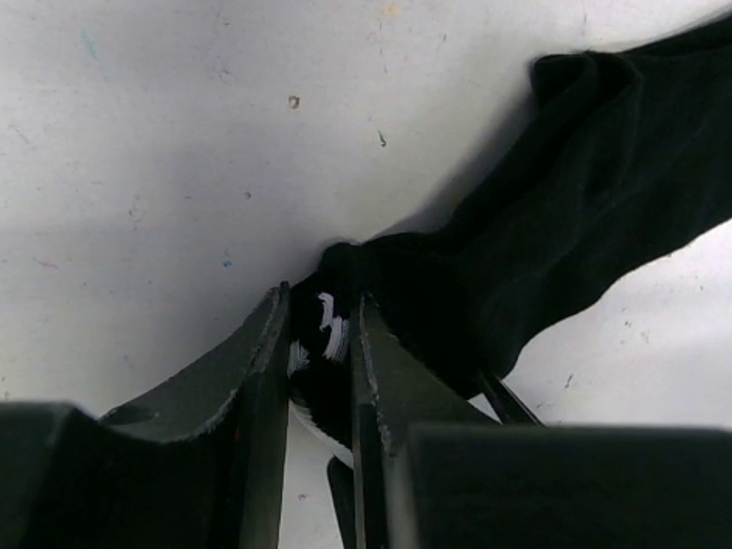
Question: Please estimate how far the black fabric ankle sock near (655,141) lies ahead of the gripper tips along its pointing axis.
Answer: Something like 0.061 metres.

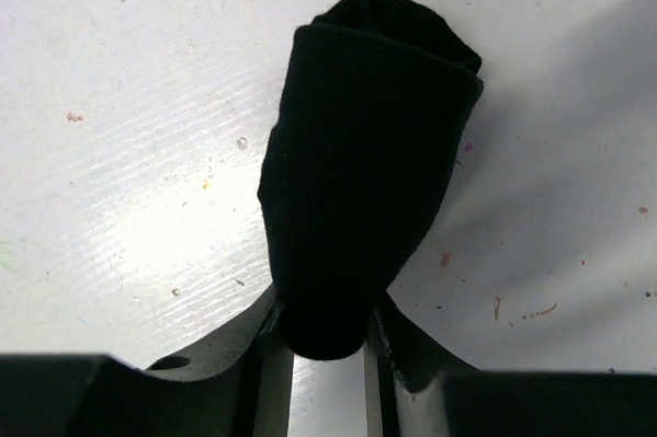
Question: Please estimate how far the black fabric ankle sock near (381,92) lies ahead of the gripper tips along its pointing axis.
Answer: Something like 0.006 metres.

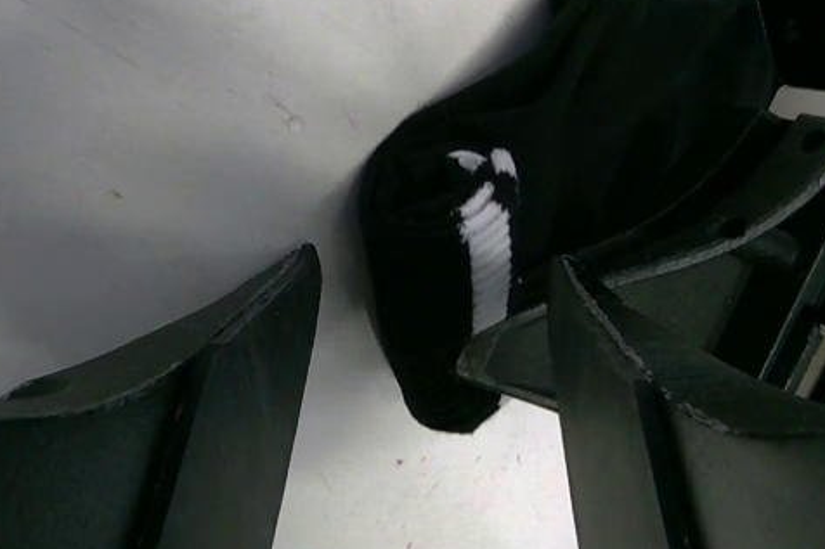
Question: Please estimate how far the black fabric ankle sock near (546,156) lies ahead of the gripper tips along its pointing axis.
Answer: Something like 0.043 metres.

